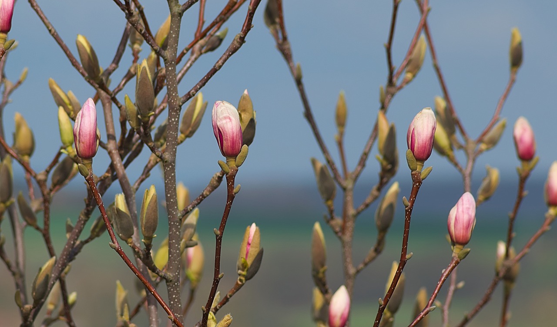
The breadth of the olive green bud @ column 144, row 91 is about 13 mm.
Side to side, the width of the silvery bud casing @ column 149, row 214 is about 12 mm.
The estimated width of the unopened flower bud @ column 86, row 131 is 15 mm.
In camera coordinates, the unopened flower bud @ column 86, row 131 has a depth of 536 mm.
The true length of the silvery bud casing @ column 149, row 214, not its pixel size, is 39 mm.
